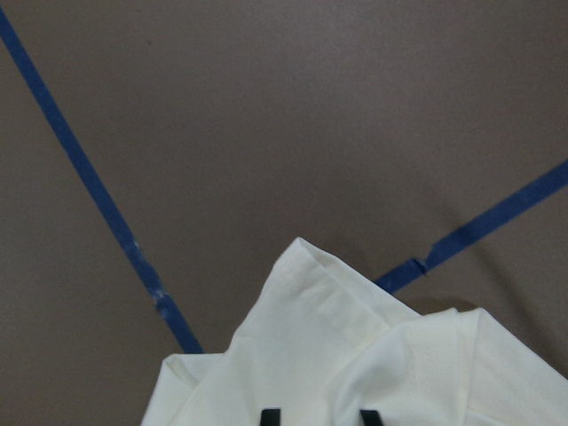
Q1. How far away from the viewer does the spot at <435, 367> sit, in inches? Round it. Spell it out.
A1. Seven inches

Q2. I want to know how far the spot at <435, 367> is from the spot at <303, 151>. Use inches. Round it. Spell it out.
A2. Five inches

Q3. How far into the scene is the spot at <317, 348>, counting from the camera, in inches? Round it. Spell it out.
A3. Eight inches

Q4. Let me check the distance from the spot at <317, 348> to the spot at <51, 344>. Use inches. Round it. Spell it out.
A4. Six inches

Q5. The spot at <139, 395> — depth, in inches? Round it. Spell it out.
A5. Nine inches

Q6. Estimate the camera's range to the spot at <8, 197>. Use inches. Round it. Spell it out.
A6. Ten inches

